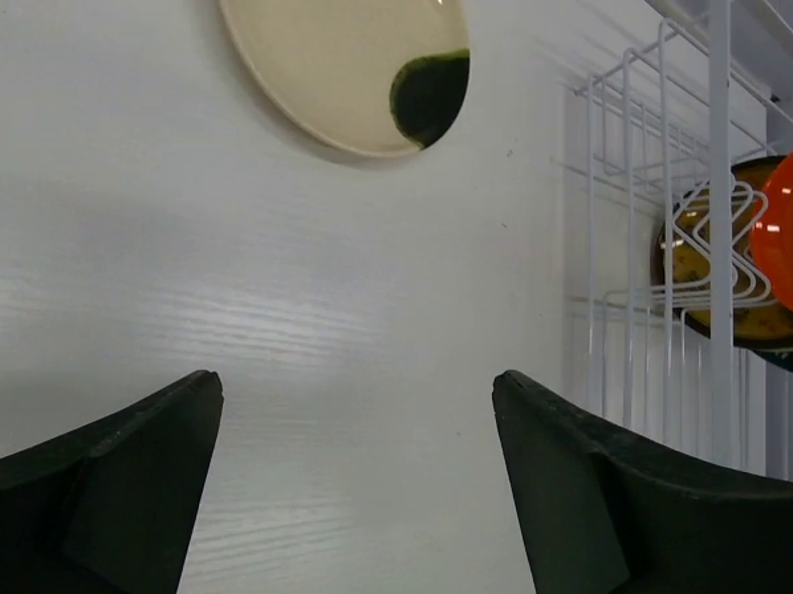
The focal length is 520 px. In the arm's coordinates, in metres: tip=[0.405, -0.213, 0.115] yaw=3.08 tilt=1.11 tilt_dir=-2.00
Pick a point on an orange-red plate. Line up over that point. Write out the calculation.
Orange-red plate: at (776, 231)
Going straight down, the gripper lands at: (235, 381)
Gap right in the picture ≈ 0.347 m
Gap up in the picture ≈ 0.100 m
Picture right, in the arm's axes = (cos(yaw), sin(yaw)) = (cos(3.08), sin(3.08)) = (-0.998, 0.062)
Picture up, in the arm's axes = (-sin(yaw), cos(yaw)) = (-0.062, -0.998)
Move = gap right × picture right + gap up × picture up = 0.347 × (-0.998, 0.062) + 0.100 × (-0.062, -0.998) = (-0.353, -0.078) m
Goal = tip + move = (0.405, -0.213) + (-0.353, -0.078) = (0.052, -0.291) m
Length of the move = √((-0.353)² + (-0.078)²) = 0.362 m
Already lined up (within 0.02 m)? 0.362 ≥ 0.02, so no
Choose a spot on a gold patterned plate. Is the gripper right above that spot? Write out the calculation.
Gold patterned plate: at (761, 328)
Going straight down, the gripper lands at: (235, 381)
Gap right in the picture ≈ 0.385 m
Gap up in the picture ≈ 0.036 m
Picture right, in the arm's axes = (cos(yaw), sin(yaw)) = (cos(3.08), sin(3.08)) = (-0.998, 0.062)
Picture up, in the arm's axes = (-sin(yaw), cos(yaw)) = (-0.062, -0.998)
Move = gap right × picture right + gap up × picture up = 0.385 × (-0.998, 0.062) + 0.036 × (-0.062, -0.998) = (-0.386, -0.012) m
Goal = tip + move = (0.405, -0.213) + (-0.386, -0.012) = (0.019, -0.225) m
Length of the move = √((-0.386)² + (-0.012)²) = 0.386 m
Lined up (within 0.02 m)? 0.386 ≥ 0.02, so no
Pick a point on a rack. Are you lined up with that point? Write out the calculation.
Rack: at (667, 135)
Going straight down, the gripper lands at: (235, 381)
Gap right in the picture ≈ 0.386 m
Gap up in the picture ≈ 0.213 m
Picture right, in the arm's axes = (cos(yaw), sin(yaw)) = (cos(3.08), sin(3.08)) = (-0.998, 0.062)
Picture up, in the arm's axes = (-sin(yaw), cos(yaw)) = (-0.062, -0.998)
Move = gap right × picture right + gap up × picture up = 0.386 × (-0.998, 0.062) + 0.213 × (-0.062, -0.998) = (-0.398, -0.189) m
Goal = tip + move = (0.405, -0.213) + (-0.398, -0.189) = (0.007, -0.402) m
Length of the move = √((-0.398)² + (-0.189)²) = 0.441 m
Lined up (within 0.02 m)? 0.441 ≥ 0.02, so no
